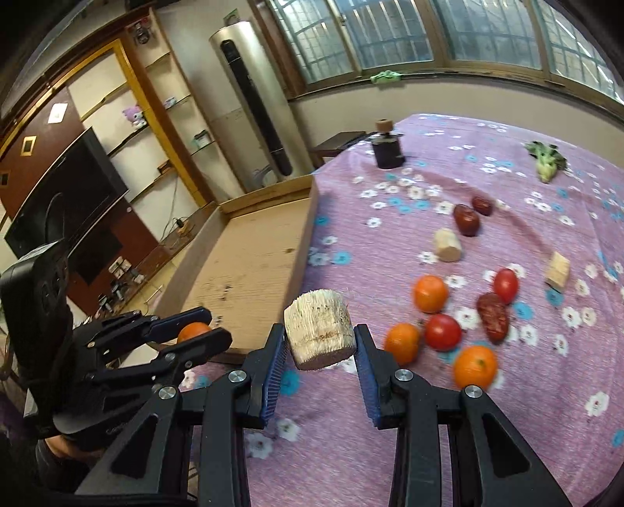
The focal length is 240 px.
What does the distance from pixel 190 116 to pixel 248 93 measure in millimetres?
551

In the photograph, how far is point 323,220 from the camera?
14.21 inches

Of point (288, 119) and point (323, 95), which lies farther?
point (288, 119)

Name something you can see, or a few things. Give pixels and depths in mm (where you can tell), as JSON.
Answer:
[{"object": "green vegetable", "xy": [546, 160]}, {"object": "orange", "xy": [192, 332], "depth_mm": 157}, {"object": "tray", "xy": [250, 273], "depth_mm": 309}, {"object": "pale wooden cylinder", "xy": [319, 333], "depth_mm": 101}, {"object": "purple flowered cloth", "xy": [507, 176], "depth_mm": 288}]

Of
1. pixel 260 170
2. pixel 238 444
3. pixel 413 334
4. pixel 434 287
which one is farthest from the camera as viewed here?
pixel 260 170

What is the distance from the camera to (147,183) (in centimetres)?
154.7

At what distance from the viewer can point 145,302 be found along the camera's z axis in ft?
4.815

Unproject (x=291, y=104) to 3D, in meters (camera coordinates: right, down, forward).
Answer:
(-0.246, -1.490, 1.800)

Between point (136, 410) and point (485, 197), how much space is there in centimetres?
39.0

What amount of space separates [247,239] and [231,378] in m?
0.321

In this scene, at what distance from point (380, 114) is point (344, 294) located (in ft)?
5.137

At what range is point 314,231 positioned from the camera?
0.348 m

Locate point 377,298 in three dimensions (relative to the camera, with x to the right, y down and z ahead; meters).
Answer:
(0.059, 0.029, 0.232)

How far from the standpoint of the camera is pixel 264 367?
0.084 meters

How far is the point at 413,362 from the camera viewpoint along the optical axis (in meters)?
0.175

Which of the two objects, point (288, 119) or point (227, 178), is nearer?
point (288, 119)

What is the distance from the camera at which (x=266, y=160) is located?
2.084m

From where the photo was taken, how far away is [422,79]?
3.084ft
